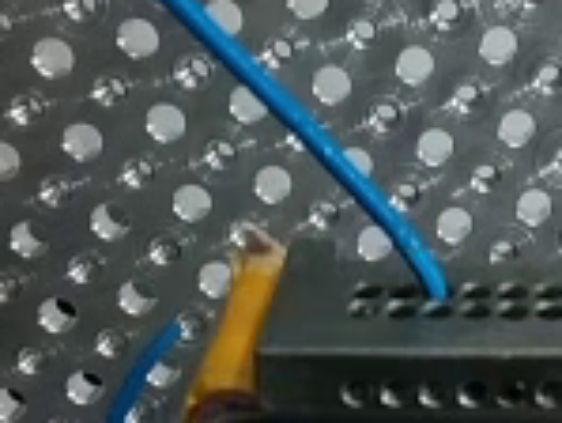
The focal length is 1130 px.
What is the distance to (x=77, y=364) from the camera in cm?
31.4

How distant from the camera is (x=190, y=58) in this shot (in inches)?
11.60

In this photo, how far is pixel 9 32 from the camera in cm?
28.9

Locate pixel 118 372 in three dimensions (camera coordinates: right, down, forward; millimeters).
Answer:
(-43, 43, 315)

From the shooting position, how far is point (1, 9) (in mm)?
287

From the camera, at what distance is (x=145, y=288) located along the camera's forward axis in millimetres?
316

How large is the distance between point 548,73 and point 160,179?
0.10 meters

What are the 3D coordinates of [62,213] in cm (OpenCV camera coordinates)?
(-5.5, 0.1, 30.5)

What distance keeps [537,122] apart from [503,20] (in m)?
0.03

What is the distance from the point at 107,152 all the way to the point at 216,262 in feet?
0.13

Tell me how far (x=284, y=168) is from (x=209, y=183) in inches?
0.77

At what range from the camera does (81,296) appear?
0.31 m

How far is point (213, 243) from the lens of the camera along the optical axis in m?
0.31

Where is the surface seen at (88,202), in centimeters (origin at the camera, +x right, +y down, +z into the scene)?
(-4.8, -0.2, 30.5)

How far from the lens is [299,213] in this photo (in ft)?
0.99

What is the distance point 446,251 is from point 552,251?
0.094 feet

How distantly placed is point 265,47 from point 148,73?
1.17 inches

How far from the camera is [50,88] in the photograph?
29.3 centimetres
